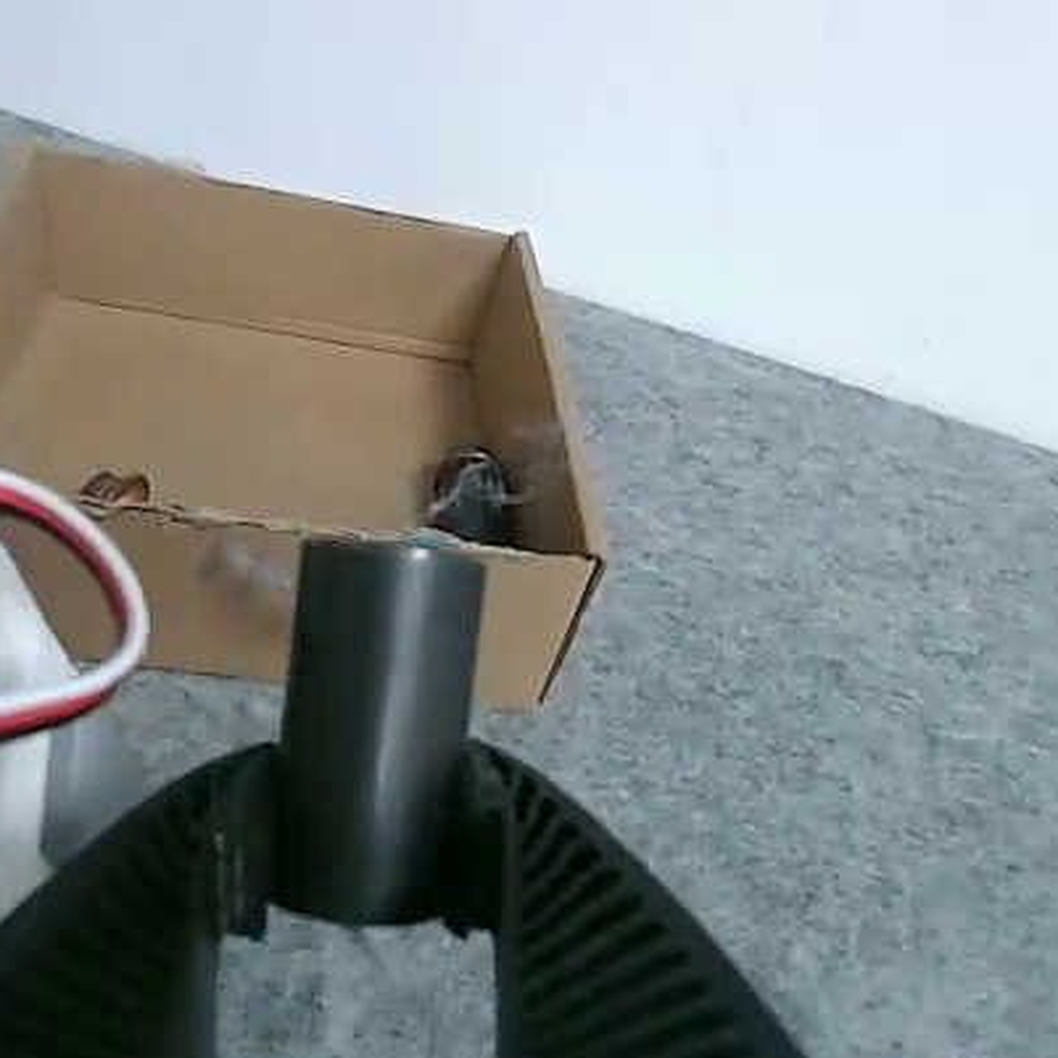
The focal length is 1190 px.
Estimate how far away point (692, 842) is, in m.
0.266
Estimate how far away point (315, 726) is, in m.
0.123
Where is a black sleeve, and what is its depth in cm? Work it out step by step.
Pixel: (375, 711)
Edges: (355, 923), (396, 540)
Size in pixels = sqrt((396 - 355)^2 + (923 - 540)^2) = 385 px
Physical size: about 3.9 cm
Distance = focal length * physical size / size in pixels = 1190 * 3.9 / 385 = 12.1 cm
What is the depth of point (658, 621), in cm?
32.2
